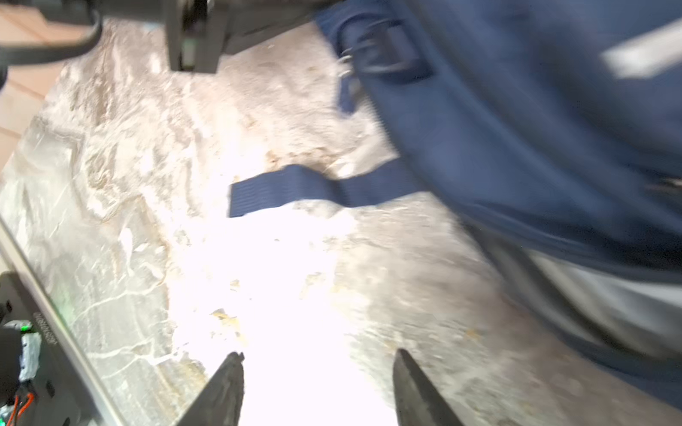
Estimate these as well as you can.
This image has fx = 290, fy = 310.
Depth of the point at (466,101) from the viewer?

Around 133 mm

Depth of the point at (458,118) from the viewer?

Around 138 mm

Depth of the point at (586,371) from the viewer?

Around 137 mm

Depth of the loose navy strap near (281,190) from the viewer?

Around 202 mm

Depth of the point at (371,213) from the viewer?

Around 181 mm

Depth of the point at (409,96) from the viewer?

Around 148 mm

